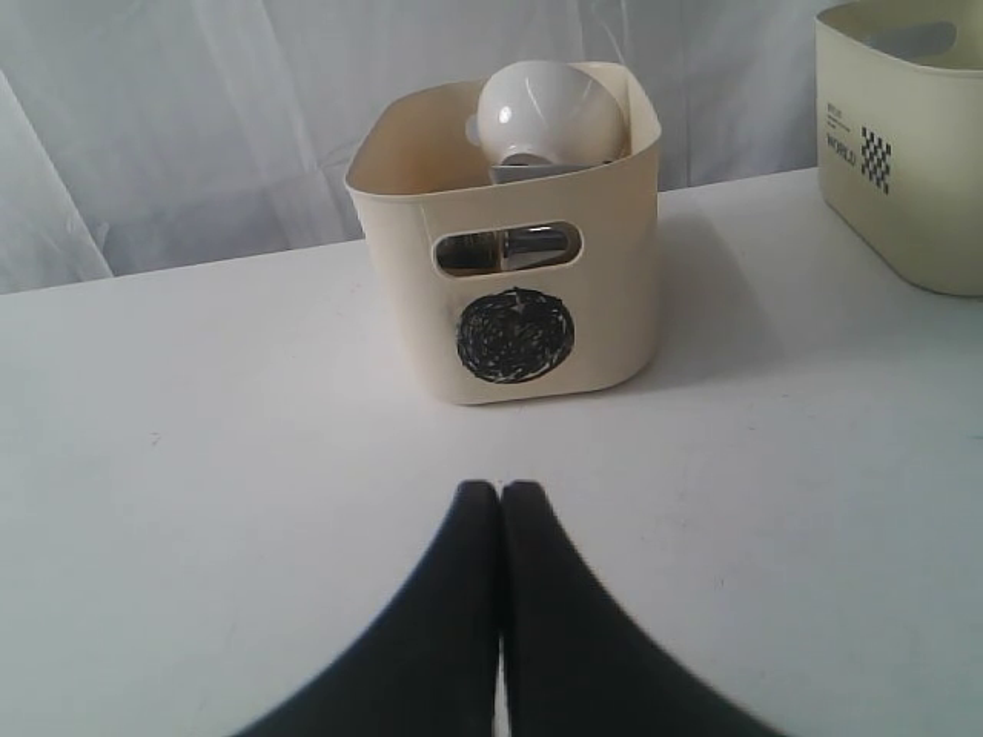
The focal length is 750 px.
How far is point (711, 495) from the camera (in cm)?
36.7
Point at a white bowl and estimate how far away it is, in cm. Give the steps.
Position in the image: (544, 111)
Edges: (478, 113), (621, 113)
Size in pixels = 621 - 478 = 143 px
True size ~ 10.2 cm
Distance from the camera = focal length * true size / size in pixels = 750 * 10.2 / 143 = 53.5 cm
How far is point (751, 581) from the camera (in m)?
0.319
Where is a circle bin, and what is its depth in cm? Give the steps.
Position in the image: (561, 329)
Edges: (373, 259), (656, 217)
Size in pixels = sqrt((656 - 373)**2 + (259 - 217)**2) = 286 px
True size ~ 15.6 cm
Distance from the camera = focal length * true size / size in pixels = 750 * 15.6 / 286 = 40.9 cm
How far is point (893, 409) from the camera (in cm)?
40.0
